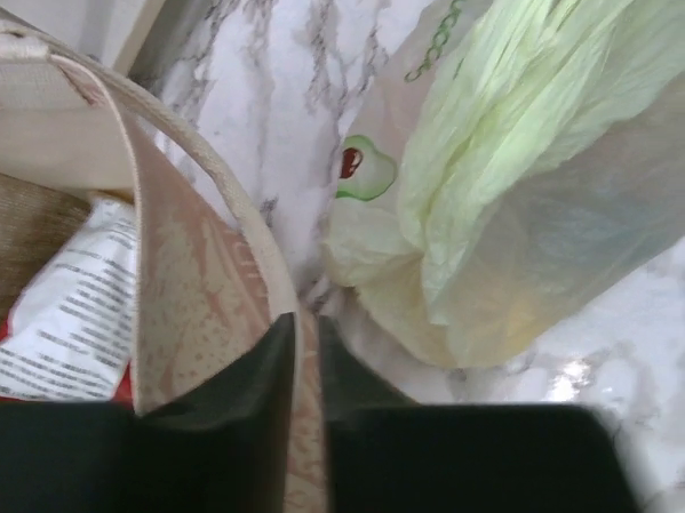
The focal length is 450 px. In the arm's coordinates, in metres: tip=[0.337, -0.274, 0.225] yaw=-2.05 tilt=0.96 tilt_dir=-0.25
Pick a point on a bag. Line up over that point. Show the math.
Bag: at (470, 240)
Where the gripper would land: (396, 306)
Error right in the picture: about 0.054 m
Error up in the picture: about 0.030 m
Picture right, in the arm's axes = (cos(yaw), sin(yaw)) = (cos(-2.05), sin(-2.05)) = (-0.461, -0.887)
Picture up, in the arm's axes = (-sin(yaw), cos(yaw)) = (0.887, -0.461)
Move = error right * picture right + error up * picture up = 0.054 * (-0.461, -0.887) + 0.030 * (0.887, -0.461) = (0.002, -0.062) m
Target = tip + move = (0.337, -0.274) + (0.002, -0.062) = (0.339, -0.336) m
Distance to move = sqrt(0.002^2 + (-0.062)^2) = 0.062 m
Lined up to begin with (within 0.02 m)? 0.062 >= 0.02, so no
